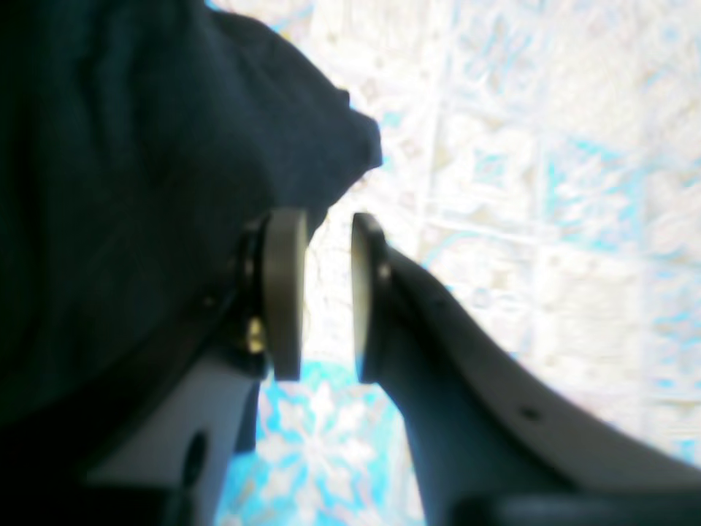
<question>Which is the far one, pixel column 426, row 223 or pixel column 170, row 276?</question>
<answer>pixel column 426, row 223</answer>
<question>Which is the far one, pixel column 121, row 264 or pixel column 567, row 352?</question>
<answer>pixel column 567, row 352</answer>
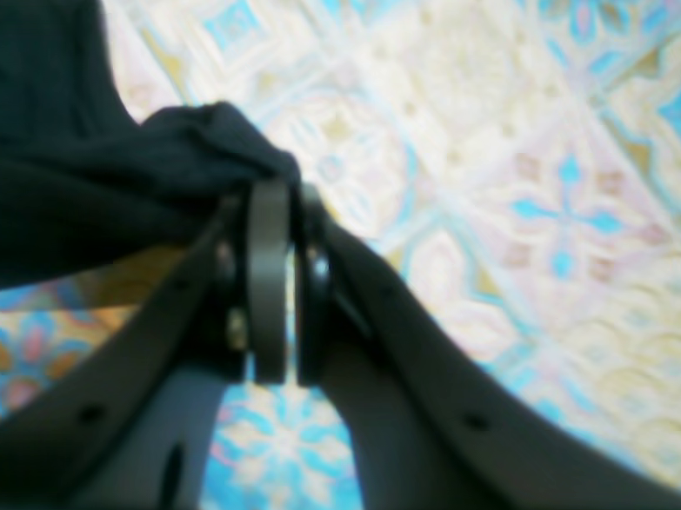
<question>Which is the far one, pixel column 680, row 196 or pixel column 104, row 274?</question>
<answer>pixel column 680, row 196</answer>
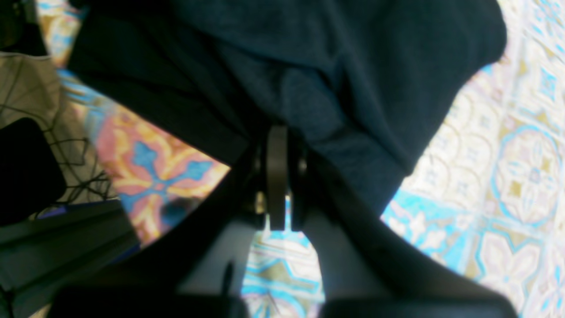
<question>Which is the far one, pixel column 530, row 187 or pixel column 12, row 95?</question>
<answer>pixel column 12, row 95</answer>
